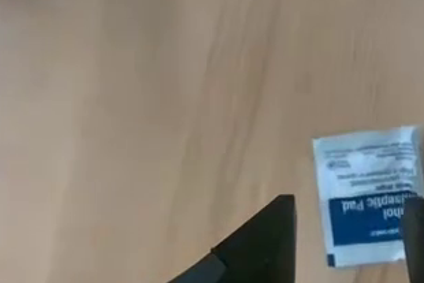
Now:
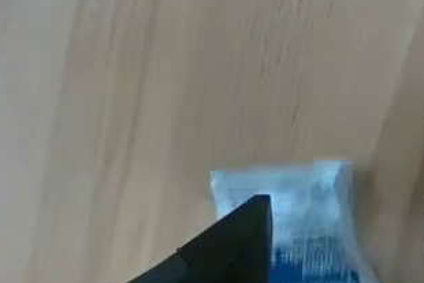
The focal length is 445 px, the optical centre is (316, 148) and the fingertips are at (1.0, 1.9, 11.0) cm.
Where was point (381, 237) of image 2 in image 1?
out of view
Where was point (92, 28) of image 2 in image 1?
[227, 40]
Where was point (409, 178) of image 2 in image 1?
out of view
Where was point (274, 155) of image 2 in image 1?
[362, 123]
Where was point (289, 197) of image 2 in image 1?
[373, 157]
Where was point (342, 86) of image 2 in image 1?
[413, 70]
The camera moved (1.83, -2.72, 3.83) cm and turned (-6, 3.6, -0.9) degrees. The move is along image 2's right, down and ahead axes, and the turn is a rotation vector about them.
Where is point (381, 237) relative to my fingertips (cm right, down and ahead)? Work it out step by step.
In image 1: out of view, so can't triangulate
Depth by eye ≈ 12.4 cm
Right of the camera = (x − centre x) × depth / focal length = (381 − 316) × 12.4 / 445 = 1.8 cm
Down from the camera = (y − centre y) × depth / focal length = (237 − 148) × 12.4 / 445 = 2.5 cm
From the fingertips = (right, down, depth) − fingertips = (1.8, 2.5, 12.4) − (1.0, 1.9, 11.0) = (0.8, 0.6, 1.4) cm
Between the fingers? maybe
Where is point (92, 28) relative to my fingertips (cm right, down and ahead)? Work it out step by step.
In image 1: (227, 40)
Lens distortion: small
Without the rotation = (227, 40) rotated by (6, -3.6, 0.9) degrees = (196, -15)
Parallax in x = 196 − 92 = 104 px
Pixels from centre = 196 − 316 = -120 px
Depth = (focal length × move right − pixels from centre × move ahead) / parallax = (445 × 1.83 − (-120) × 3.83) / 104 = (814.35 − (-459.6)) / 104 = 1273.95 / 104 = 12.2 cm
Right of the camera = (x − centre x) × depth / focal length = (92 − 316) × 12.2 / 445 = -6.1 cm
Down from the camera = (y − centre y) × depth / focal length = (28 − 148) × 12.2 / 445 = -3.3 cm
From the fingertips = (right, down, depth) − fingertips = (-6.1, -3.3, 12.2) − (1.0, 1.9, 11.0) = (-7.1, -5.2, 1.2) cm
Between the fingers? no
